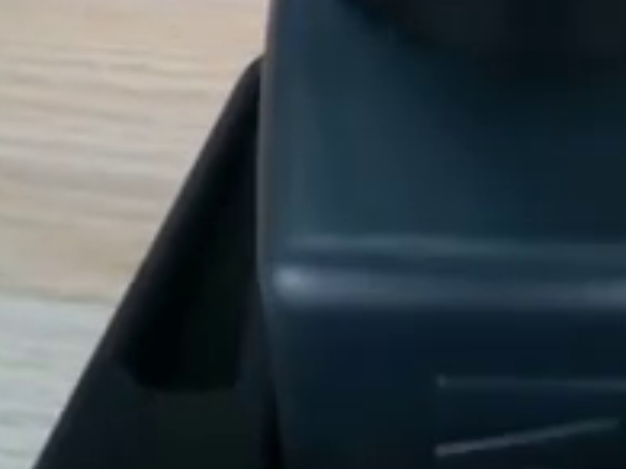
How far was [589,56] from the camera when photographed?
6.8 centimetres

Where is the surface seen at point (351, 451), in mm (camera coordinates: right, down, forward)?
(3, 14, 72)

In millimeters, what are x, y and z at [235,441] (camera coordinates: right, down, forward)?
(-5, 14, 77)

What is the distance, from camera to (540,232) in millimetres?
62

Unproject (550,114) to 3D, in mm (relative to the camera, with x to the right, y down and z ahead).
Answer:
(16, -8, 67)

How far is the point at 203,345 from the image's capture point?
87 millimetres

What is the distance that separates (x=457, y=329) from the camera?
0.06 metres

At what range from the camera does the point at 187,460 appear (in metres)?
0.08

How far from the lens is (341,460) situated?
0.07 meters

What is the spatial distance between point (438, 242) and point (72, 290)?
0.527ft

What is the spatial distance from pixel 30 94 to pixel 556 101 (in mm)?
213

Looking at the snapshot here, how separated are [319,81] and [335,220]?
1.2 cm

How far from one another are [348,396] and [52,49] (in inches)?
8.82

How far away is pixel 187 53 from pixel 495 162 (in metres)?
0.21

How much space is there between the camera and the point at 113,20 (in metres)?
0.28

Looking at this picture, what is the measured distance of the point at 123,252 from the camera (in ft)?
0.72

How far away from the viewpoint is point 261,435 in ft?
0.25
